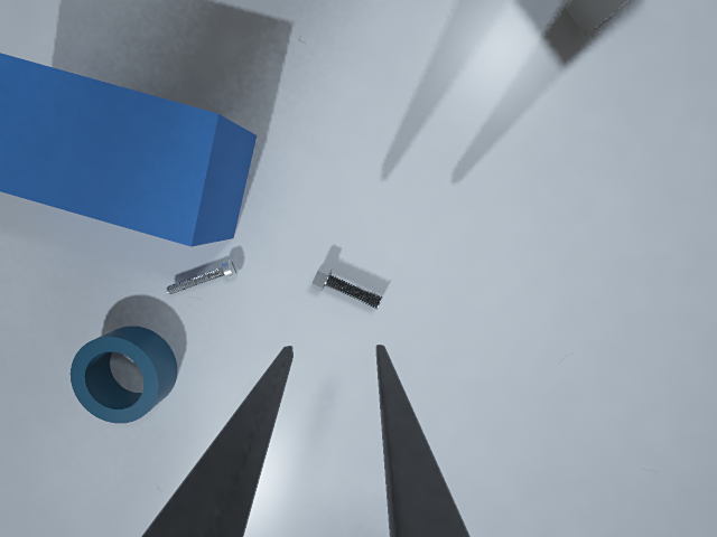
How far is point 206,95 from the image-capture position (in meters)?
0.20

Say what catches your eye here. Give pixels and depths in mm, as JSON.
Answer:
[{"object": "block", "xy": [120, 154], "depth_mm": 159}, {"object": "bolt", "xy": [344, 286], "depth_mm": 199}]

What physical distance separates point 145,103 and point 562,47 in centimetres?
18.6

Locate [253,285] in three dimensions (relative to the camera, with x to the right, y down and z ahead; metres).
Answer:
(-0.056, 0.009, 0.212)

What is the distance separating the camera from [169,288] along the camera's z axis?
20.8 cm

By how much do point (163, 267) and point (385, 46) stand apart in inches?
6.38

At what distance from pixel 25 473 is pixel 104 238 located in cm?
15.8

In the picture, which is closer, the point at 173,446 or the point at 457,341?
the point at 457,341

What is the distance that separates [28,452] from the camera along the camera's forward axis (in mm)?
237

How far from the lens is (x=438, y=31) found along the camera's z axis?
7.34 inches

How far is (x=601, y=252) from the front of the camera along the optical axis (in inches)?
7.73

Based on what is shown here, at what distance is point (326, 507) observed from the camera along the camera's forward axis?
0.23m

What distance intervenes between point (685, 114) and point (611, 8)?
6.6 centimetres

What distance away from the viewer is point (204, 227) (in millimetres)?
170

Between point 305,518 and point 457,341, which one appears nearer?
point 457,341

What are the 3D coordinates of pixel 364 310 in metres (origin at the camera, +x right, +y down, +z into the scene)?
(0.003, 0.022, 0.209)

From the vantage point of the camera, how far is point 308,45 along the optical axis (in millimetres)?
191
